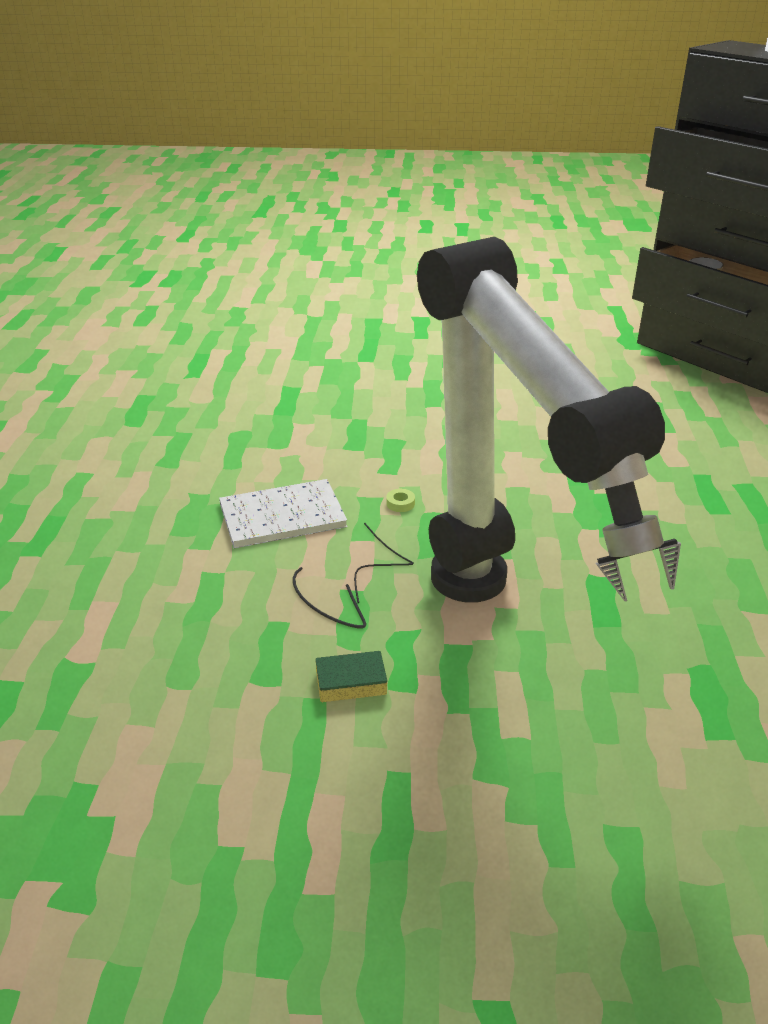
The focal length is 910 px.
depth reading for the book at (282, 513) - 6 feet
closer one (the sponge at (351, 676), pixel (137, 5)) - the sponge at (351, 676)
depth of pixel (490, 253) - 5 feet
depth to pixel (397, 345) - 8 feet
